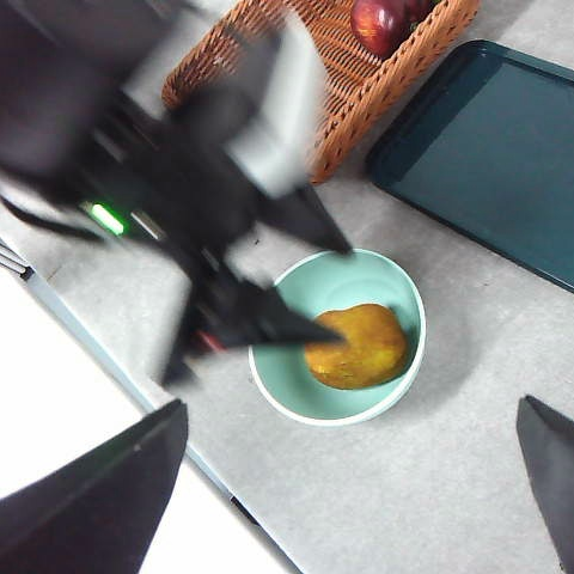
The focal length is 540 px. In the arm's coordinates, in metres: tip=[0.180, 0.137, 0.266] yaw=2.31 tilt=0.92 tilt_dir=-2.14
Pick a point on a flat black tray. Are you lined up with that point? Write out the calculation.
Flat black tray: at (559, 181)
Where the gripper would land if it went straight down: (480, 521)
Gap right in the picture ≈ 0.084 m
Gap up in the picture ≈ 0.228 m
Picture right, in the arm's axes = (cos(yaw), sin(yaw)) = (cos(2.31), sin(2.31)) = (-0.674, 0.739)
Picture up, in the arm's axes = (-sin(yaw), cos(yaw)) = (-0.739, -0.674)
Move = gap right * picture right + gap up * picture up = 0.084 * (-0.674, 0.739) + 0.228 * (-0.739, -0.674) = (-0.225, -0.092) m
Goal = tip + move = (0.180, 0.137) + (-0.225, -0.092) = (-0.045, 0.045) m
Distance to move = sqrt((-0.225)^2 + (-0.092)^2) = 0.243 m
Lined up (within 0.02 m)? 0.243 >= 0.02, so no
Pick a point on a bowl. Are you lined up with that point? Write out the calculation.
Bowl: at (285, 388)
Where the gripper would land if it went straight down: (480, 521)
Gap right in the picture ≈ -0.113 m
Gap up in the picture ≈ 0.080 m
Picture right, in the arm's axes = (cos(yaw), sin(yaw)) = (cos(2.31), sin(2.31)) = (-0.674, 0.739)
Picture up, in the arm's axes = (-sin(yaw), cos(yaw)) = (-0.739, -0.674)
Move = gap right * picture right + gap up * picture up = -0.113 * (-0.674, 0.739) + 0.080 * (-0.739, -0.674) = (0.017, -0.137) m
Goal = tip + move = (0.180, 0.137) + (0.017, -0.137) = (0.197, 0.000) m
Distance to move = sqrt(0.017^2 + (-0.137)^2) = 0.138 m
Lined up (within 0.02 m)? 0.138 >= 0.02, so no
